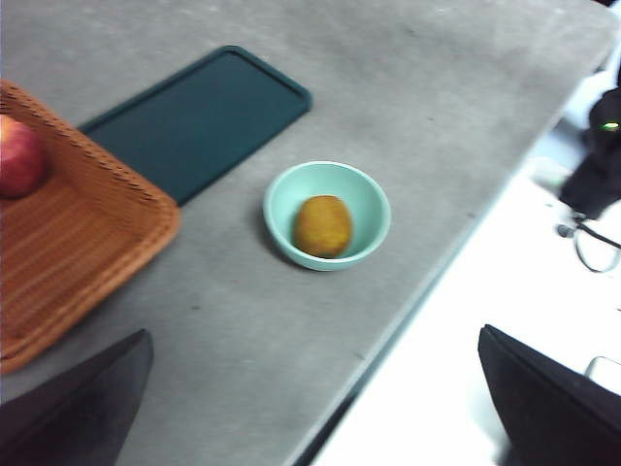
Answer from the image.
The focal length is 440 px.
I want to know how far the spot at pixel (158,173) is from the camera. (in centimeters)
49.2 cm
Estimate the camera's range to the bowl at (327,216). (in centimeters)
43.0 cm
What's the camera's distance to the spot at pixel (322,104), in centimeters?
59.2 cm
